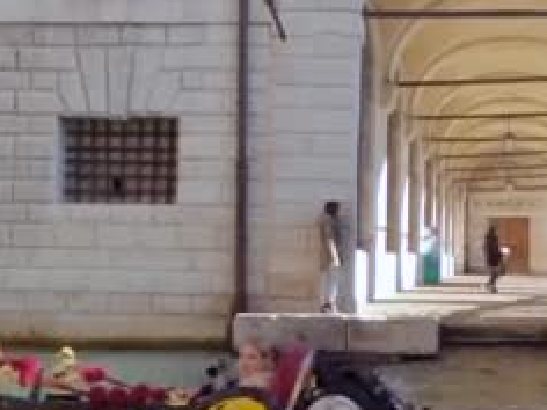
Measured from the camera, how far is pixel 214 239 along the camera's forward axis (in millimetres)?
10447

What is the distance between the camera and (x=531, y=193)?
30955mm

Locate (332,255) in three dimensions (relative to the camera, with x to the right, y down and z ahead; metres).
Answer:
(0.50, 0.43, 9.92)

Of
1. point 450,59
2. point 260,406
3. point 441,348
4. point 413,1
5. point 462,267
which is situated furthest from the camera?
point 462,267

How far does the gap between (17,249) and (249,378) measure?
6.21 metres

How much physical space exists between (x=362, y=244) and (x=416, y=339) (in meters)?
3.21

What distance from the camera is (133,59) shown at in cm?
1059

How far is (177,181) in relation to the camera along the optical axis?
10.6 m

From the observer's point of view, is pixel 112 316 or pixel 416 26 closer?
pixel 112 316

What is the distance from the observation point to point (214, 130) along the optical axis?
1047 centimetres

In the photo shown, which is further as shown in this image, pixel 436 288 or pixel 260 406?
pixel 436 288

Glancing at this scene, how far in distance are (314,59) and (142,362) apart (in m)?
3.01

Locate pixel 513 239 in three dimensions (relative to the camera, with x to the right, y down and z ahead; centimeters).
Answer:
(657, 95, 3159)

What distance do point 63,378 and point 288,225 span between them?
5341 millimetres

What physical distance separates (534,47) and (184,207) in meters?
8.75

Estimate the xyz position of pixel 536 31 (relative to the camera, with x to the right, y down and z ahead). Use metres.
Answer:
(3.69, -2.45, 16.23)

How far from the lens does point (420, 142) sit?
2038 cm

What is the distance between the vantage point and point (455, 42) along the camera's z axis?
1676cm

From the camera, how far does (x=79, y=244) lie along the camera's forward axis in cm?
1063

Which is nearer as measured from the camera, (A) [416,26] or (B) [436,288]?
(A) [416,26]

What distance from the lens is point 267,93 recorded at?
34.1 ft

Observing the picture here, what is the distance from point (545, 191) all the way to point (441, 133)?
8536 millimetres

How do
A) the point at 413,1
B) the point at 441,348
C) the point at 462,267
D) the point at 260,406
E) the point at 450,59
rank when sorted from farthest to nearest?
the point at 462,267 → the point at 450,59 → the point at 413,1 → the point at 441,348 → the point at 260,406
